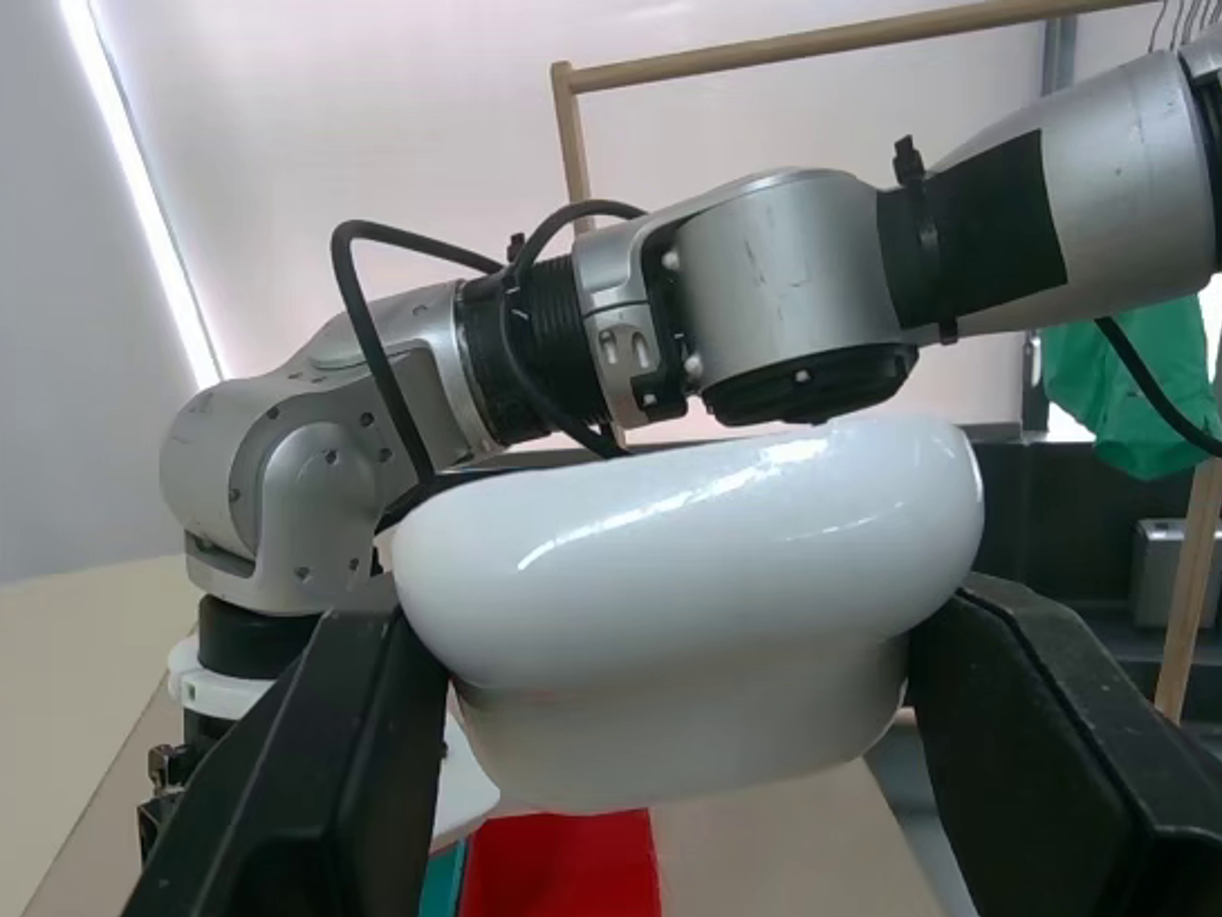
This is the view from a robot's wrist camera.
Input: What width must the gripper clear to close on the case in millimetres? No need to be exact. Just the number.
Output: 47
